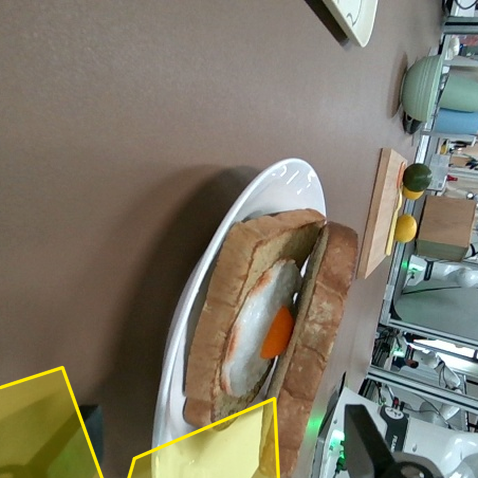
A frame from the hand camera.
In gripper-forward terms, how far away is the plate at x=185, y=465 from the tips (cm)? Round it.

5 cm

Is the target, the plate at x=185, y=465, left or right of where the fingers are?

left

